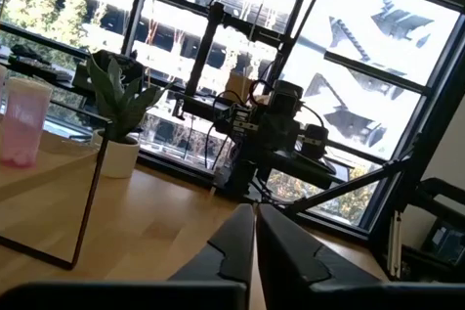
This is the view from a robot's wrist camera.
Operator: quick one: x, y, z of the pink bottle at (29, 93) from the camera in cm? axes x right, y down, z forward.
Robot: (-14.0, -5.1, 22.3)
